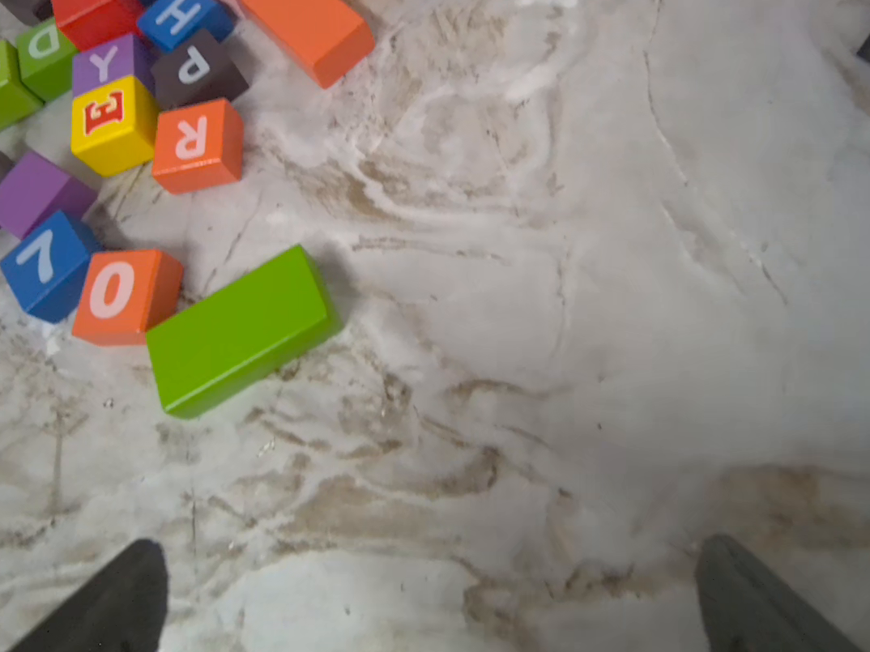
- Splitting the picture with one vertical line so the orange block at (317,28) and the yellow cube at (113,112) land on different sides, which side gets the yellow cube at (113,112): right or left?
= left
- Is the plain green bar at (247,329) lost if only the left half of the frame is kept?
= no
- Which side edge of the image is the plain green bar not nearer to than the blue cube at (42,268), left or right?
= left
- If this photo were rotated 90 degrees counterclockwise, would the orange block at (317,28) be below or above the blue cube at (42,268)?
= above
